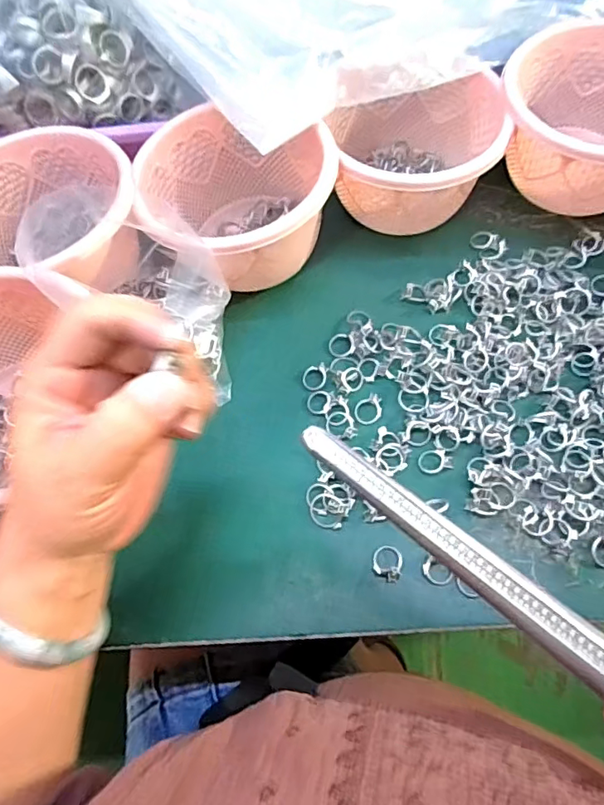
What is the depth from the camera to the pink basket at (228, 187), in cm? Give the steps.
Edges: (132, 167), (339, 167)
Real span across the view ≈ 16.1 cm
Span in the image = 339 - 132 = 207 px
Focal length ≈ 530 px
Depth = focal length · real span / span in the image = 530 · 16.1 / 207 = 41.2 cm
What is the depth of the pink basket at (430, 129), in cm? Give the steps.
Edges: (335, 183), (510, 136)
Real span across the view ≈ 14.6 cm
Span in the image = √((510 - 335)² + (183 - 136)²) = 181 px
Depth = focal length · real span / span in the image = 530 · 14.6 / 181 = 42.8 cm
